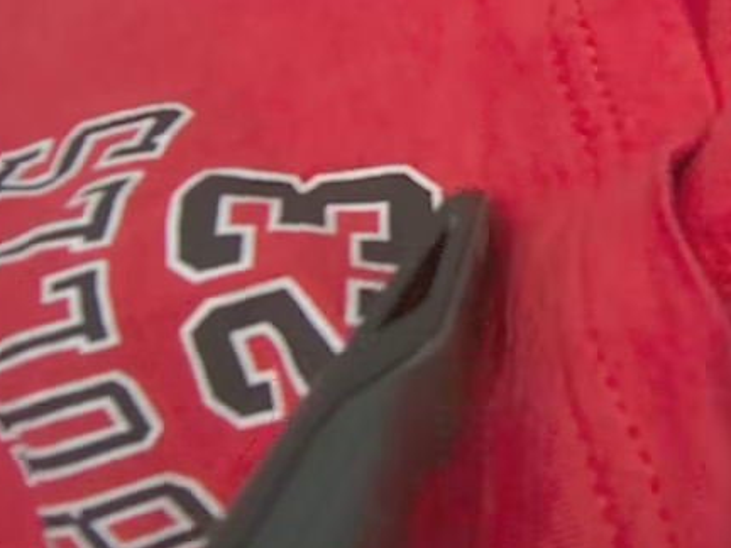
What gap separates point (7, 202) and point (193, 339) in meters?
0.041

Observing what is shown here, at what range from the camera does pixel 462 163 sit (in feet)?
0.379

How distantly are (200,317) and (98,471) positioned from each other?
0.023 m

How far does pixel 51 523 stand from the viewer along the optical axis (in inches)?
4.95

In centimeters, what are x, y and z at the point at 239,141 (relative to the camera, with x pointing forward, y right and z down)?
(13.1, -1.8, -2.0)

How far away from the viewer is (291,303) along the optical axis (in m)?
0.115

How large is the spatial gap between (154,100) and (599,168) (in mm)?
73

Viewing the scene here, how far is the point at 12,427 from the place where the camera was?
0.429ft

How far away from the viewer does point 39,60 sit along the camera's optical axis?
153 mm

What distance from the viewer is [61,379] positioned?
0.418 feet

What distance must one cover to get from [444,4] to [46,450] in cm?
8.2

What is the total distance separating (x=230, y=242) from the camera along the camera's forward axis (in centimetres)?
12.3

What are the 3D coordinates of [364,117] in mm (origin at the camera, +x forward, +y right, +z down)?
(126, 0, -23)

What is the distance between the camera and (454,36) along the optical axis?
12.4 centimetres

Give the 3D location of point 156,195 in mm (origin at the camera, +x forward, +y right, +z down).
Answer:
(130, -29, -11)

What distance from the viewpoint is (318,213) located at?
121 mm
